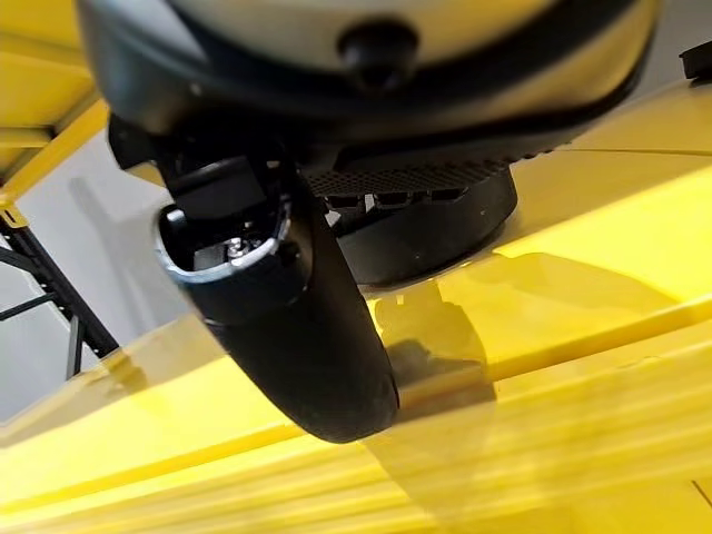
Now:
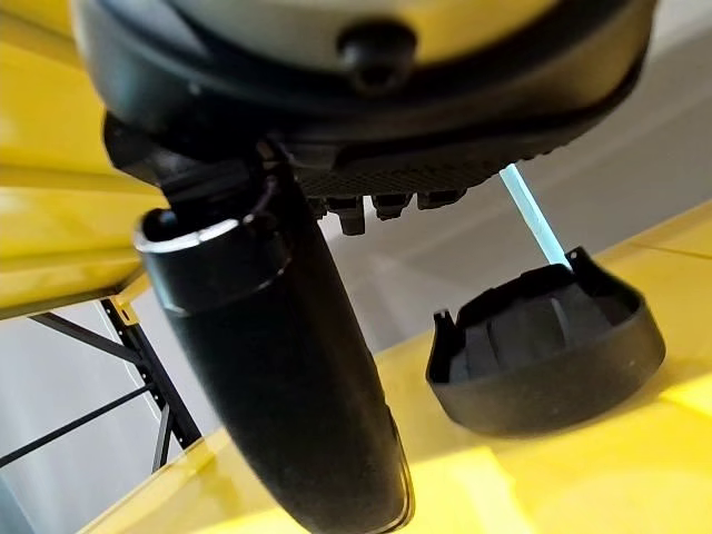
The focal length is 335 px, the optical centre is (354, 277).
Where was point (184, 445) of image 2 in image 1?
[100, 355]
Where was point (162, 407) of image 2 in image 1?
[70, 318]
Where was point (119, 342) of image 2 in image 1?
[8, 247]
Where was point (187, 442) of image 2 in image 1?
[103, 352]
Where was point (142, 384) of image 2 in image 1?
[42, 293]
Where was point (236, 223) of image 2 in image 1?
moved
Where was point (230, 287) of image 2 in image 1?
on the gripper
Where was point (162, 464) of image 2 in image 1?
[77, 372]
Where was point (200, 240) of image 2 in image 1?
moved
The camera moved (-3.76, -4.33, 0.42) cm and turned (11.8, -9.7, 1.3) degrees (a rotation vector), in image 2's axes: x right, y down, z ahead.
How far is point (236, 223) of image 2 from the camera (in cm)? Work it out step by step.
In image 1: it moved, so can't triangulate
Depth ≈ 5.9 cm
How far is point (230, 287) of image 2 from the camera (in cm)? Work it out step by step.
In image 1: it moves with the camera, so can't triangulate
Depth ≈ 6.1 cm
